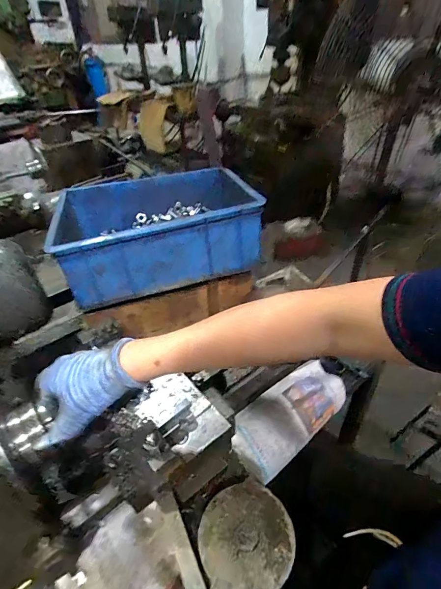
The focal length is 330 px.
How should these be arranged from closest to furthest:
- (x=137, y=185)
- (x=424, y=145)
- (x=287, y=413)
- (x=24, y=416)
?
(x=24, y=416)
(x=287, y=413)
(x=137, y=185)
(x=424, y=145)

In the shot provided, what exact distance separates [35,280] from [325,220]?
200.8cm

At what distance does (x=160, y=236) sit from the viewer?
0.597m

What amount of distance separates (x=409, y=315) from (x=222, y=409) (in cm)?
31.5

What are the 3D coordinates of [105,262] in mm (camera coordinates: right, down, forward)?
(-207, -58, 601)

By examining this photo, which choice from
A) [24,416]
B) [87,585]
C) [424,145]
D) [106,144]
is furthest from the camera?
[424,145]

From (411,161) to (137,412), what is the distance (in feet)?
5.573

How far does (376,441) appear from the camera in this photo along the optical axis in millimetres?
1305

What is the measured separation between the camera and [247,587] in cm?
32.2

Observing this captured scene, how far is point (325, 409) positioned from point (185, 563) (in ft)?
1.262

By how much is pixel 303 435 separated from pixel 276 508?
25.1cm

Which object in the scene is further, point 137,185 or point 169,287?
point 137,185

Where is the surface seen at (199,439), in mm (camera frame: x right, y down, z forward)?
(-26, 176, 406)

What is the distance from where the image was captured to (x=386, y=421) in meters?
1.319

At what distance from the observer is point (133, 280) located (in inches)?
25.04

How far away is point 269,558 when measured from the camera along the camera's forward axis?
13.32 inches

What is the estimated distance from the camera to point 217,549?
1.129ft

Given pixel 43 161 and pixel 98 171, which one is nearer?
pixel 43 161

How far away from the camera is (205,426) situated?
42.1 centimetres

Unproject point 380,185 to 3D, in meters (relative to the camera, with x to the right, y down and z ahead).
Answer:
(0.892, -0.607, 1.867)

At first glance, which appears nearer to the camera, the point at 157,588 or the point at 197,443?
the point at 197,443

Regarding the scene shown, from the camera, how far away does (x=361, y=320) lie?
29.4cm
